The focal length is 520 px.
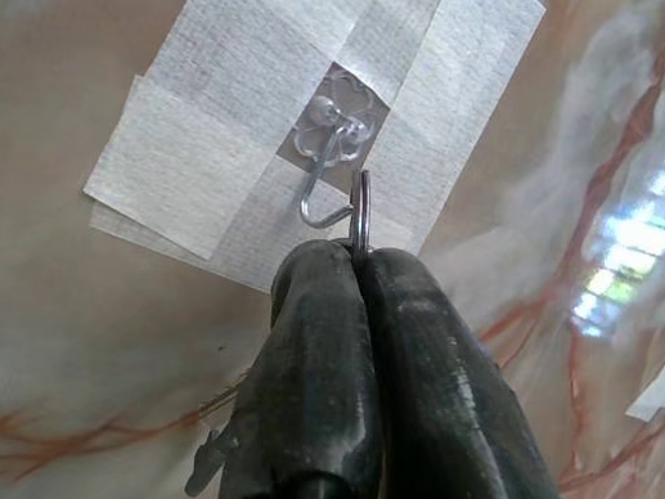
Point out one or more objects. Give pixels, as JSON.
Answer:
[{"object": "key ring", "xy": [363, 210]}]

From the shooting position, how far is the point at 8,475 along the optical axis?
111mm

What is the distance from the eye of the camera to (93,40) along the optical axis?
8.5 cm

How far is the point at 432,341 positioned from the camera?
0.065 m

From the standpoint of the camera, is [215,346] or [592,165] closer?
[215,346]

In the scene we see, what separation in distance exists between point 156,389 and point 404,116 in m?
0.089

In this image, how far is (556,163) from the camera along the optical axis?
159 mm

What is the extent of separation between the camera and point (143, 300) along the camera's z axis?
109mm

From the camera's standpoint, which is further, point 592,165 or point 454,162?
point 592,165

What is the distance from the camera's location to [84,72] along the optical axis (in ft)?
0.283

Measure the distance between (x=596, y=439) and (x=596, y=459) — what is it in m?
0.024

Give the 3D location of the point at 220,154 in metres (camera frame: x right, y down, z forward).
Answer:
(-0.023, -0.020, 0.105)

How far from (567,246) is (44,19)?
0.168 meters

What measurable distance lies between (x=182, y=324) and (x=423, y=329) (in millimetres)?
69

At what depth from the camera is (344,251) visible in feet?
0.350

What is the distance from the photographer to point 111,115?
0.091 meters

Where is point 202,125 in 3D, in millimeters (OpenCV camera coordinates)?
(-26, -25, 101)

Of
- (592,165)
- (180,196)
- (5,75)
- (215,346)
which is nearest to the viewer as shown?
(5,75)
